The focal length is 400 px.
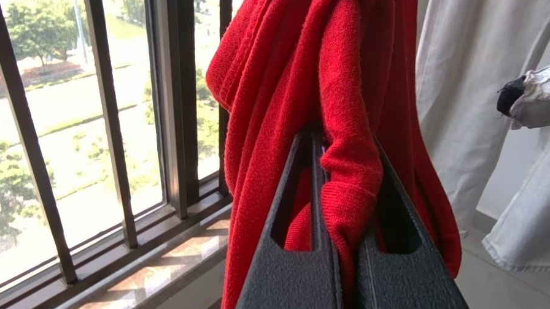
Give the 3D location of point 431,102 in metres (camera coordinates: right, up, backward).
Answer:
(0.306, 0.103, -0.760)

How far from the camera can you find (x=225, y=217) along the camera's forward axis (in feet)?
3.493

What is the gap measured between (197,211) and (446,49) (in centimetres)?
67.9

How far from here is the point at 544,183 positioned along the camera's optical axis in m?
0.631

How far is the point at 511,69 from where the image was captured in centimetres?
65.1

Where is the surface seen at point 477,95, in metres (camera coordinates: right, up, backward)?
(0.371, 0.108, -0.704)

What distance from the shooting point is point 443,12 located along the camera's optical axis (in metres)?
0.714

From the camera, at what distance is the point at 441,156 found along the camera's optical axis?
785 mm

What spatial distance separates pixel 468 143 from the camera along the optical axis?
0.730 m

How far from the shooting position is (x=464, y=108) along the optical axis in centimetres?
72.6

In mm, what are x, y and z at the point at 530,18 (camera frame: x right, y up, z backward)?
(409, 219, -607)

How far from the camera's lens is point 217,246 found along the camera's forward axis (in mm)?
1008

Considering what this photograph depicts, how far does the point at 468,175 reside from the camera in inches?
29.11
